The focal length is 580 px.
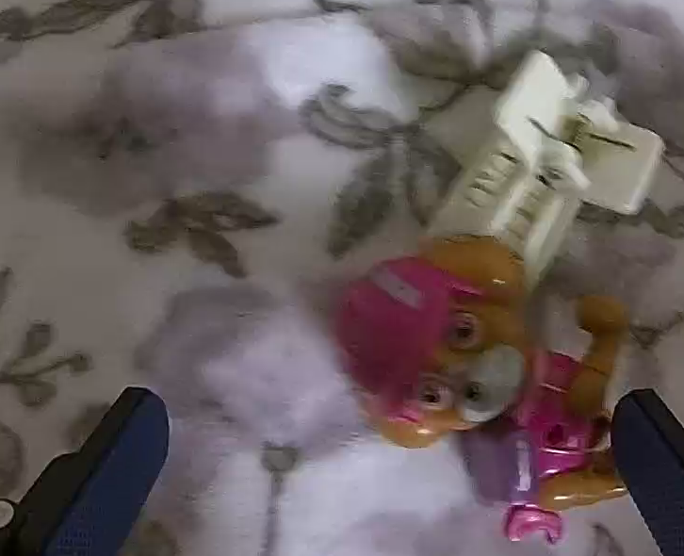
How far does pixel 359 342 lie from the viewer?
115mm

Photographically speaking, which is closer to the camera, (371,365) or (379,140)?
(371,365)

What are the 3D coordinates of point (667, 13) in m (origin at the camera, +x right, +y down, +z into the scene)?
(0.123, -0.099, 0.177)

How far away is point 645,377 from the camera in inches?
5.72

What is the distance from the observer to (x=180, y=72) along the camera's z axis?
0.14 metres

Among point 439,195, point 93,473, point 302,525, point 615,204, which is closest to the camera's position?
point 93,473

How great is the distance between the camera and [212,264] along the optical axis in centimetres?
14.2

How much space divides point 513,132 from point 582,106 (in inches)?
0.87

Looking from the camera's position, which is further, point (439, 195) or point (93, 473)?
point (439, 195)

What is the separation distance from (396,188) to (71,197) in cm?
8.8

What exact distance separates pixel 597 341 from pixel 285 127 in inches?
3.81

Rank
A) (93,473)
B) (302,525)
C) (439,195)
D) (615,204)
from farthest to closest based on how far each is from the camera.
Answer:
(439,195), (302,525), (615,204), (93,473)

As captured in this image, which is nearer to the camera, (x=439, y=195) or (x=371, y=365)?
(x=371, y=365)

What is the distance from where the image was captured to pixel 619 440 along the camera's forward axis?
10.6 centimetres

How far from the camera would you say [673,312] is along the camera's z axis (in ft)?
0.49

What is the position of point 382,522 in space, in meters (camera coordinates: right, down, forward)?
(0.009, 0.060, 0.132)

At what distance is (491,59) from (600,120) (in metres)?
0.05

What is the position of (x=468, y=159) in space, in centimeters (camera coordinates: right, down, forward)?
(3.5, -3.3, 15.5)

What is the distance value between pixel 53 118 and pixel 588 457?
161 mm

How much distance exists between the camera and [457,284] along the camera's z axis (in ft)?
0.38

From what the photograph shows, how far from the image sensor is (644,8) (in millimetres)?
176

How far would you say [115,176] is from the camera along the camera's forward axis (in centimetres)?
14.4

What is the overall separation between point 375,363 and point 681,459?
60 millimetres
